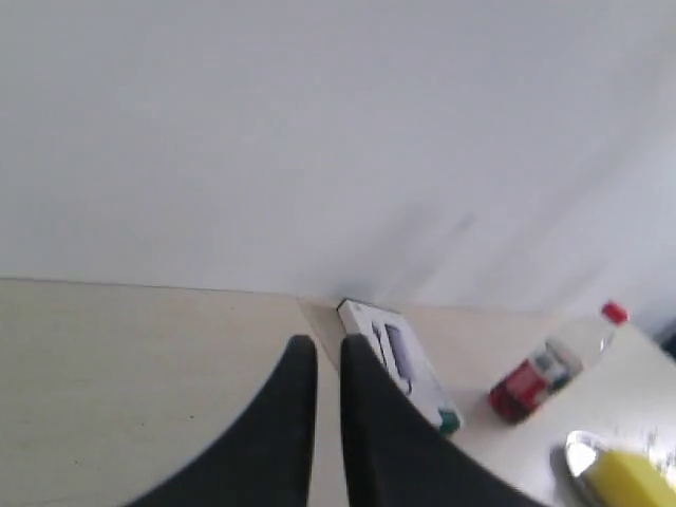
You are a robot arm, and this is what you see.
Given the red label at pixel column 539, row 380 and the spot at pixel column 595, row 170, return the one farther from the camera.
the spot at pixel column 595, row 170
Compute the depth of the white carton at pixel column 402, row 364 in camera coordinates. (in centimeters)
The camera is 66.2 centimeters from the white carton at pixel column 402, row 364.
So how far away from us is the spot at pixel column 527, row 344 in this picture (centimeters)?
Roughly 98.5 centimeters.
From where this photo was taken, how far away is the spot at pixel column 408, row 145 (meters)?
The depth is 0.602 meters.
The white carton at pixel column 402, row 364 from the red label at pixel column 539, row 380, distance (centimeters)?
It comes to 18.8 centimeters.
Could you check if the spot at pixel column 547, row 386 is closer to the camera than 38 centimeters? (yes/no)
no
